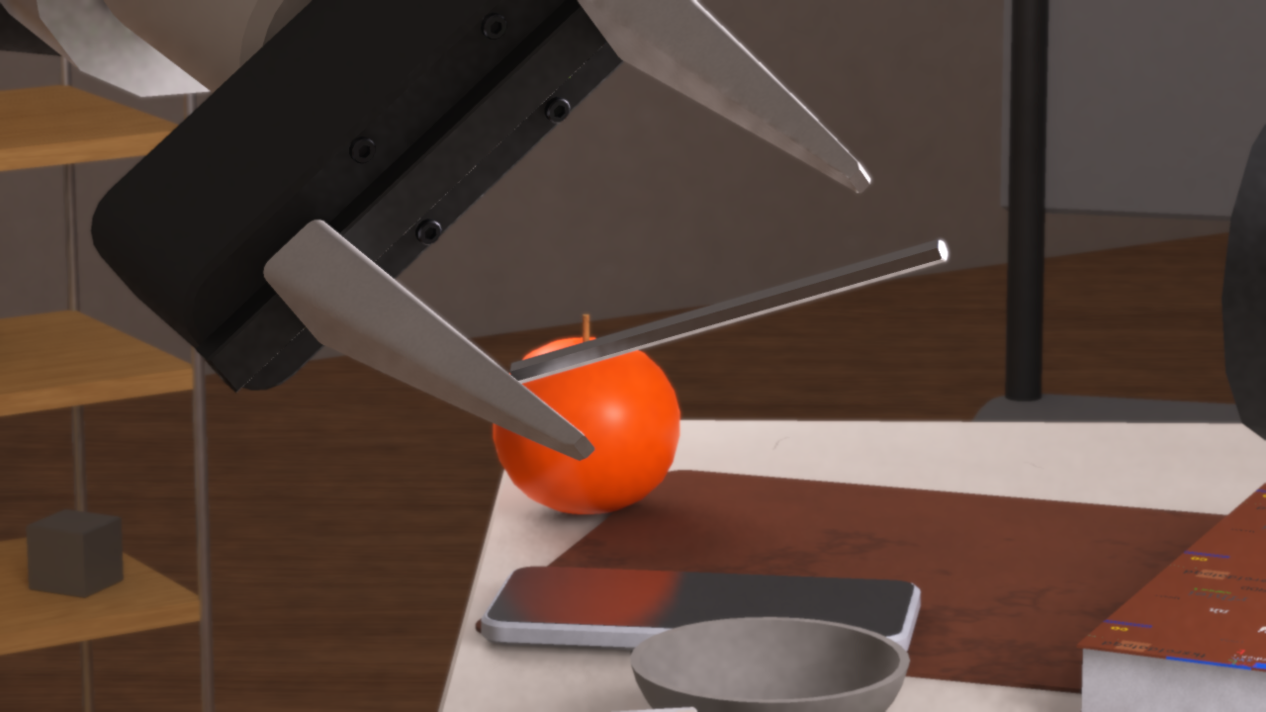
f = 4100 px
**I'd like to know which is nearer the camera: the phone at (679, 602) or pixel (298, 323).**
Between the phone at (679, 602) and pixel (298, 323), the one closer to the camera is pixel (298, 323).

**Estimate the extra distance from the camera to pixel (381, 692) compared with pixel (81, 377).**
Pixel (381, 692) sits deeper in the scene than pixel (81, 377), by 101 cm.

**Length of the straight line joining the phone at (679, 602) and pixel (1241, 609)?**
Going straight from the phone at (679, 602) to pixel (1241, 609) covers 19 cm.

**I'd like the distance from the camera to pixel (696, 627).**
By my estimate, pixel (696, 627) is 131 cm from the camera.

